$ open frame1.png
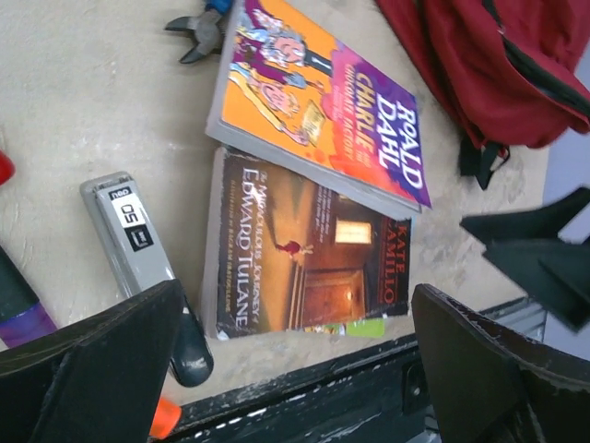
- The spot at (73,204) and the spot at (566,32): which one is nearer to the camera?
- the spot at (73,204)
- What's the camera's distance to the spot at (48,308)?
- roughly 268mm
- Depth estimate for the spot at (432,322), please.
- roughly 120mm
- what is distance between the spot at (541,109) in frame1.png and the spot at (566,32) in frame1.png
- roughly 203mm
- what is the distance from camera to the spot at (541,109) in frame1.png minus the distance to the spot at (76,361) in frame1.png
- roughly 316mm
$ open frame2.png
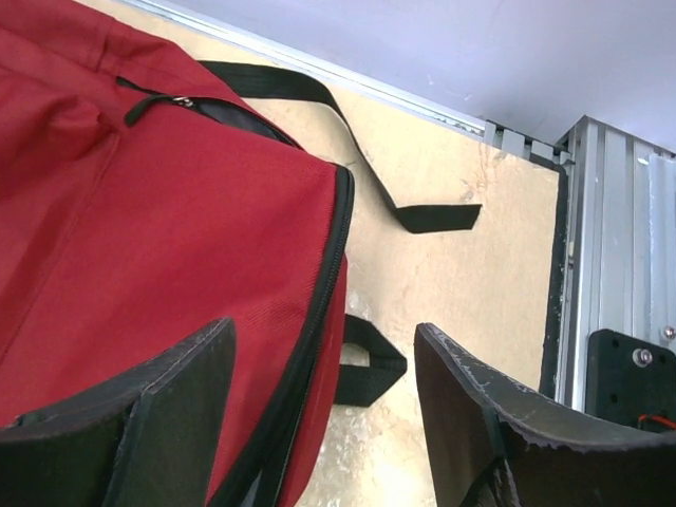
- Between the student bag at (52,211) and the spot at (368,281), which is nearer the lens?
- the student bag at (52,211)
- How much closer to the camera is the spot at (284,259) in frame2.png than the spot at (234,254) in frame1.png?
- 60mm
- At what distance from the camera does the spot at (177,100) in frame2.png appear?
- roughly 297mm
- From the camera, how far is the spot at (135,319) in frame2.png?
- roughly 238mm
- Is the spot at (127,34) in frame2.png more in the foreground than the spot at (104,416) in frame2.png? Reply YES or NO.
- NO
